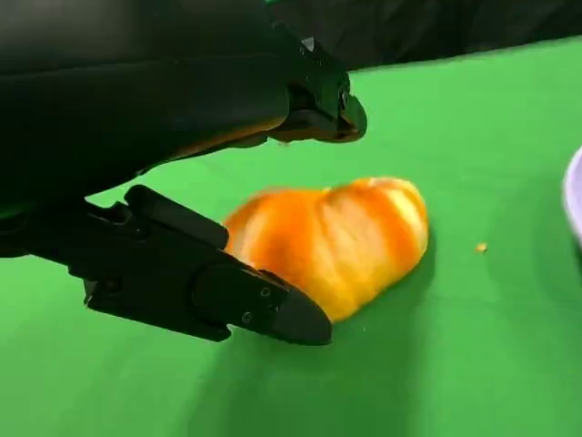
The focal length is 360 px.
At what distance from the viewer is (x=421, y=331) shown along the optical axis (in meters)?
0.144

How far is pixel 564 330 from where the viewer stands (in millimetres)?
127

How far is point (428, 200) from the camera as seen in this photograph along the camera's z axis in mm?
205

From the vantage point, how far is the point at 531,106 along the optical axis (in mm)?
247

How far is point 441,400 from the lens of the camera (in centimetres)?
12.2
